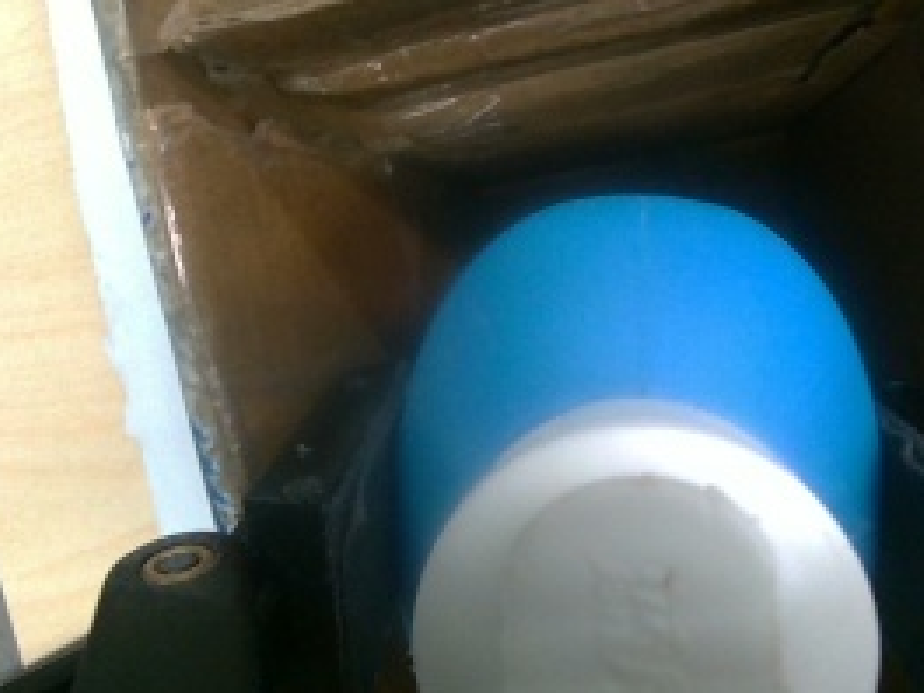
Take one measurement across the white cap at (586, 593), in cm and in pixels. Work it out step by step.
True size: about 3.8 cm
Opposite edges: (421, 593), (869, 593)
Size in pixels = 869 - 421 = 448 px
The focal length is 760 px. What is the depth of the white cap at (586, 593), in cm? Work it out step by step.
Depth = focal length * true size / size in pixels = 760 * 3.8 / 448 = 6.4 cm
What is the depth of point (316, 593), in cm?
7.3
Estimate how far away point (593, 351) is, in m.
0.080
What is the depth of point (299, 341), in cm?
8.5
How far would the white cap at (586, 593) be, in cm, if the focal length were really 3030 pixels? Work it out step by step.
Depth = focal length * true size / size in pixels = 3030 * 3.8 / 448 = 25.7 cm
